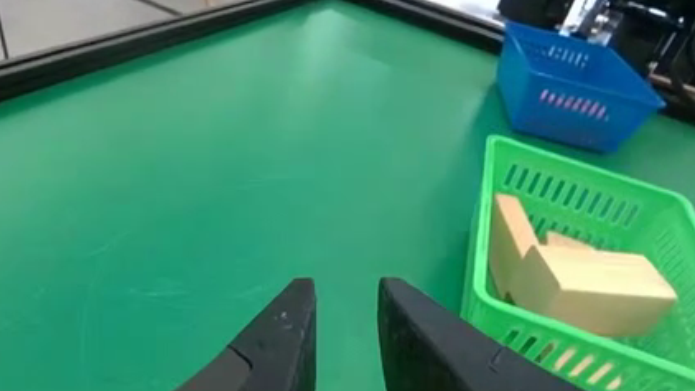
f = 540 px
How do point (259, 88) and point (0, 282) compare, which is closer to the camera?
1: point (259, 88) 2: point (0, 282)
2: point (0, 282)
Which one is more in the foreground, point (559, 136) or point (690, 256)?
1: point (559, 136) 2: point (690, 256)
2: point (690, 256)
What is the distance between the camera and point (359, 152)?
1: 75.5cm 2: 40.0cm
2: 40.0cm
